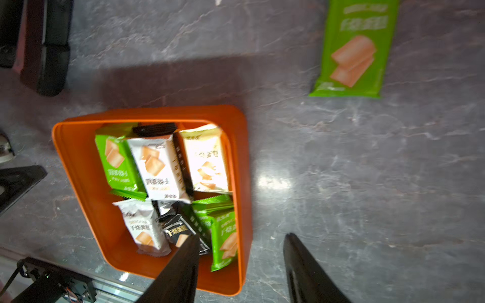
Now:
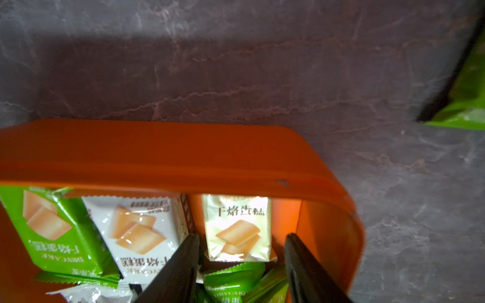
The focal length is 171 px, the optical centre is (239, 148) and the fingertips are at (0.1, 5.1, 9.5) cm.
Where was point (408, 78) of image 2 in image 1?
[294, 69]
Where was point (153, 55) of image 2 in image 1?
[160, 72]
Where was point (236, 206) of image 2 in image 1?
[204, 152]
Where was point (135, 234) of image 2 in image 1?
[151, 162]
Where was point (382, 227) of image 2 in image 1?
[310, 175]
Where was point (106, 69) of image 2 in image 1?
[140, 81]
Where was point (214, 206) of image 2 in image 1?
[192, 150]
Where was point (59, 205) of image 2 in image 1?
[119, 145]
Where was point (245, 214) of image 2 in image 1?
[209, 157]
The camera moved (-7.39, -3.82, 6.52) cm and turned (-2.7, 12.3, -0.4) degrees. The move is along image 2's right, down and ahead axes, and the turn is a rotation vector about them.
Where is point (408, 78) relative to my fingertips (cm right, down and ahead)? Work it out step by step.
Match in image 1: (294, 69)
Lens distortion: small
Corrected for the turn = (294, 69) rotated by (2.7, -12.3, 0.4) degrees = (257, 63)
Parallax in x = 257 - 408 = -151 px
Pixels from centre = 257 - 239 = 18 px
Depth = (focal length * move right - pixels from centre * move ahead) / parallax = (171 * (-7.39) - 18 * 6.52) / (-151) = (-1263.69 - 117.36) / (-151) = -1381.05 / (-151) = 9.1 cm
Right of the camera ~ 9.1 cm
Down from the camera ~ -3.5 cm
From the fingertips = (right, down, depth) - fingertips = (9.1, -3.5, 9.1) - (0.1, 5.1, 9.5) = (9.0, -8.6, -0.4) cm
Would the fingertips close on that exact spot? no
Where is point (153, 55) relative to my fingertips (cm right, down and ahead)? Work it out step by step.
Match in image 1: (160, 72)
Lens distortion: small
Corrected for the turn = (160, 72) rotated by (2.7, -12.3, 0.4) degrees = (108, 50)
Parallax in x = 108 - 153 = -45 px
Pixels from centre = 108 - 239 = -131 px
Depth = (focal length * move right - pixels from centre * move ahead) / parallax = (171 * (-7.39) - (-131) * 6.52) / (-45) = (-1263.69 - (-854.12)) / (-45) = -409.57 / (-45) = 9.1 cm
Right of the camera ~ -4.5 cm
Down from the camera ~ -4.6 cm
From the fingertips = (right, down, depth) - fingertips = (-4.5, -4.6, 9.1) - (0.1, 5.1, 9.5) = (-4.6, -9.7, -0.4) cm
Would the fingertips close on that exact spot? no
